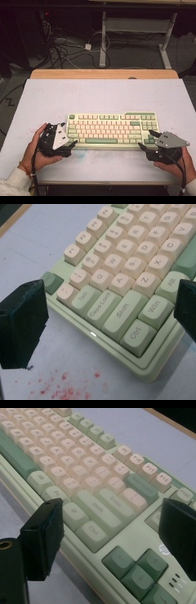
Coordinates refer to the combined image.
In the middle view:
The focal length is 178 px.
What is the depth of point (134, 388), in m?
0.133
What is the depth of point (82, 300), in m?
0.152
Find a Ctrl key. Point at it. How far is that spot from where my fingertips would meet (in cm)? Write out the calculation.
Where the fingertips would meet: at (110, 294), depth ≈ 10.8 cm
Ctrl key: at (137, 335), depth ≈ 12.2 cm
Ahead = object depth − fingertip depth = 12.2 − 10.8 = 1.4 cm
Right of the fingertips ≈ 2.0 cm
Down from the fingertips ≈ 2.7 cm
Distance = √(ahead² + right² + down²) = √(1.4² + 2.0² + 2.7²) = 3.6 cm
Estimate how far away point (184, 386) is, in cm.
12.2
